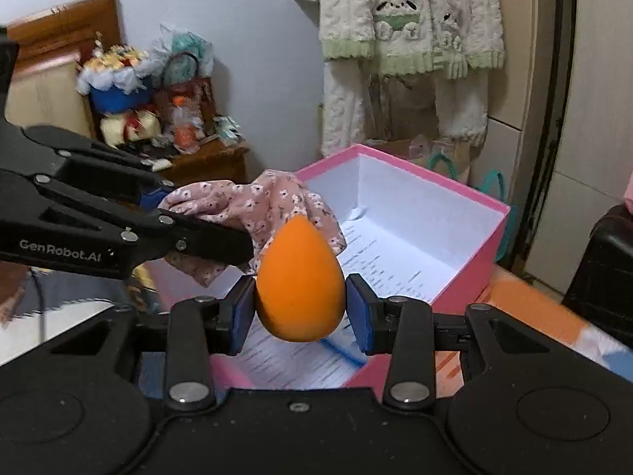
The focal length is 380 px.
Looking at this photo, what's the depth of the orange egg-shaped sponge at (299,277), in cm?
13 cm
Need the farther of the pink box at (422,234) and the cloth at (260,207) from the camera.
the pink box
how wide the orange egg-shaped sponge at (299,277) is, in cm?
3 cm
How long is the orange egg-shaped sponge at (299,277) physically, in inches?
2 in
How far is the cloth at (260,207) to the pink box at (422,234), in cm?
30 cm
